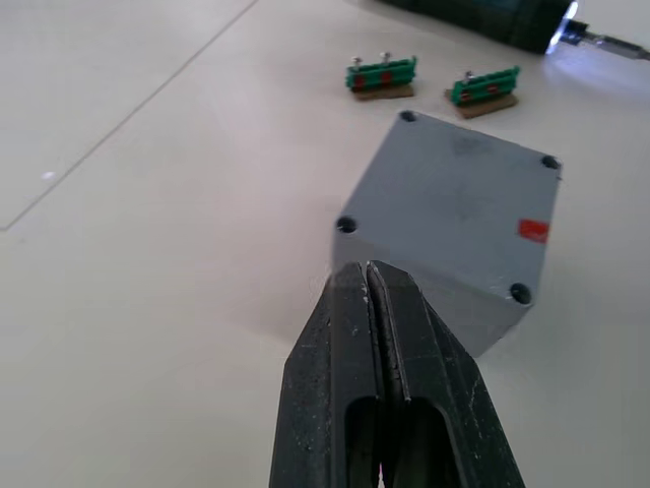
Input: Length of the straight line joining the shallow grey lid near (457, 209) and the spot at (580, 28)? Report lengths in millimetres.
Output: 239 millimetres
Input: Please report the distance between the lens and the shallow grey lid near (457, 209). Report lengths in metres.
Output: 0.138 metres
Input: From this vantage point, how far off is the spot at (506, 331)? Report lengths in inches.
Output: 4.8 inches
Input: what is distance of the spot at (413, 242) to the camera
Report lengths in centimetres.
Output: 13.0 centimetres
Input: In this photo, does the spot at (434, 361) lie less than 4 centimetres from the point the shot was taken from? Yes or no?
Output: no
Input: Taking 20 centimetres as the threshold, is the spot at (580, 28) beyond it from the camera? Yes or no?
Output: yes
